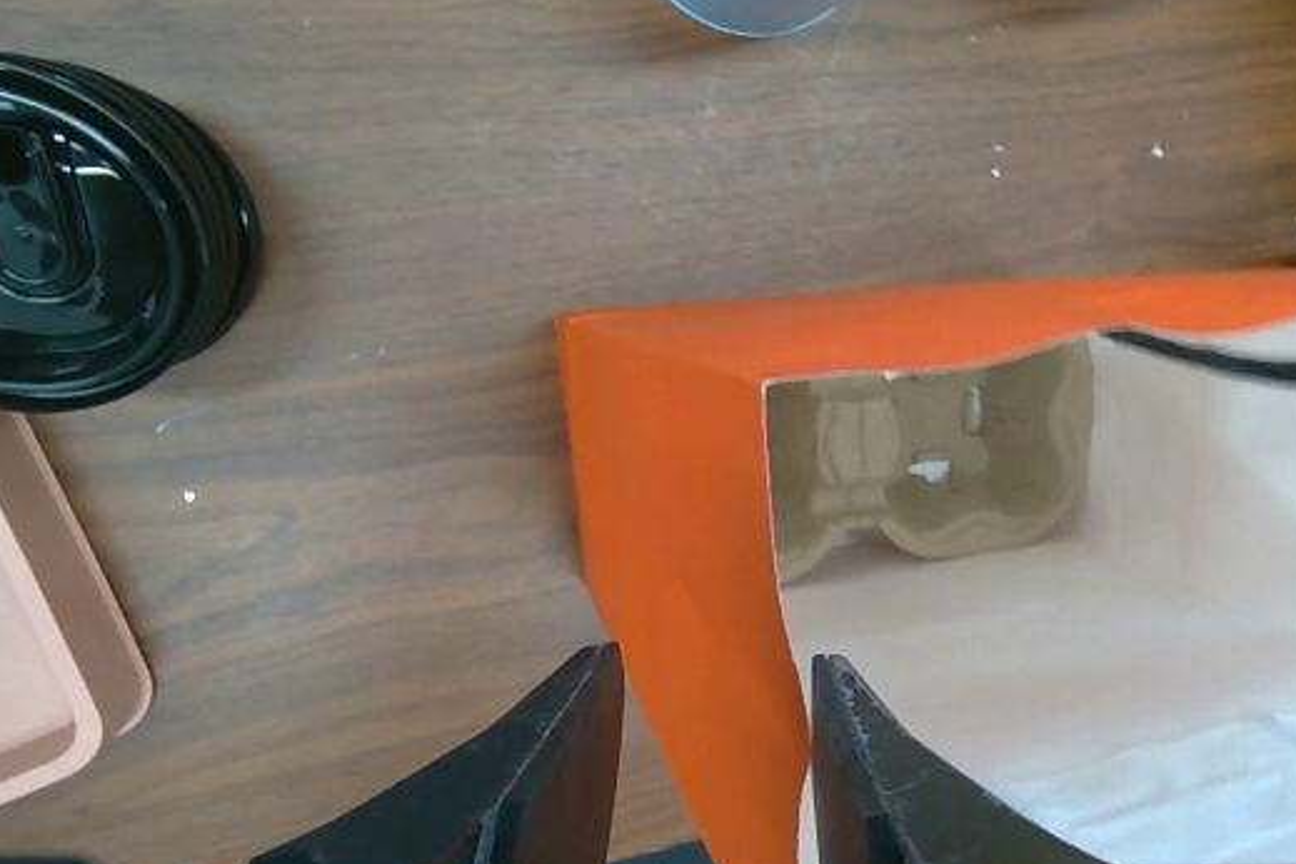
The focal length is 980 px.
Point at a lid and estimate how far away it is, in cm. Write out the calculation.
Pixel: (106, 223)
Edge pixels: (106, 78), (106, 400)
Apparent size = 400 - 78 = 322 px
True size ~ 8.6 cm
Depth = focal length * true size / apparent size = 980 * 8.6 / 322 = 26.2 cm
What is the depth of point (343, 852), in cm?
7.4
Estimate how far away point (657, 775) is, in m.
0.438
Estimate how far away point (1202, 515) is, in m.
0.340
